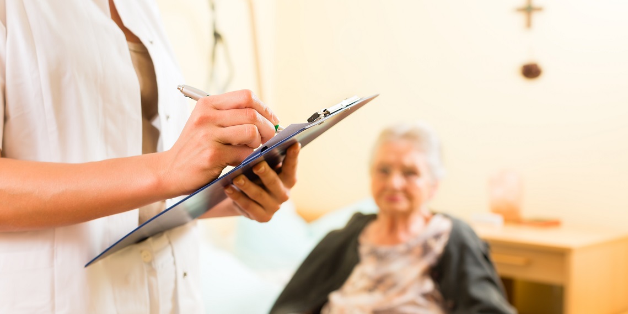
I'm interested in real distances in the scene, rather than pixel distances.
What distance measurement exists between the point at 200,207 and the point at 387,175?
150 cm

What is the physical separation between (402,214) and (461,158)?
2.42 ft

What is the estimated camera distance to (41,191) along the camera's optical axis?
48 centimetres

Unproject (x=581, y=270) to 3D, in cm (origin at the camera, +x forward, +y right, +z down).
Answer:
(208, 103, 43)

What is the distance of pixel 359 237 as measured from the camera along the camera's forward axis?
80.4 inches

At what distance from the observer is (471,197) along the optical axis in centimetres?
260

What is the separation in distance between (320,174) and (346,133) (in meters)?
0.27

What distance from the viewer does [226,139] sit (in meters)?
0.47

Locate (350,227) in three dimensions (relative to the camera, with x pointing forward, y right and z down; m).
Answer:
(2.09, 0.14, 0.27)

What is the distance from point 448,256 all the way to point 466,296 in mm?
149

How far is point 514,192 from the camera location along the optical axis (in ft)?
7.89

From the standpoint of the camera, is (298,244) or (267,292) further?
(298,244)

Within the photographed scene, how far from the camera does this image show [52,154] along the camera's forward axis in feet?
1.89

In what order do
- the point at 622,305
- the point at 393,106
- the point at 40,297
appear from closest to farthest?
the point at 40,297, the point at 622,305, the point at 393,106

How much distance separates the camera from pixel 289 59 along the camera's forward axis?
2943 millimetres

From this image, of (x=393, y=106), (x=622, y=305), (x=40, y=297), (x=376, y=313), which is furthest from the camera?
(x=393, y=106)

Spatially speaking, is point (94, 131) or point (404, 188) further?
point (404, 188)

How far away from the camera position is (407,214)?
200 cm

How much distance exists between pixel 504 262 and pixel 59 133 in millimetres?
1981

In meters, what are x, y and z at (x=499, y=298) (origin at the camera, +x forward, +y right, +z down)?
(1.82, 0.62, 0.47)

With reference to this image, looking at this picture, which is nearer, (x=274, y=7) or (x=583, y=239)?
(x=583, y=239)

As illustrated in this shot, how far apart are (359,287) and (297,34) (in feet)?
4.97

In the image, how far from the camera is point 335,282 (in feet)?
6.50
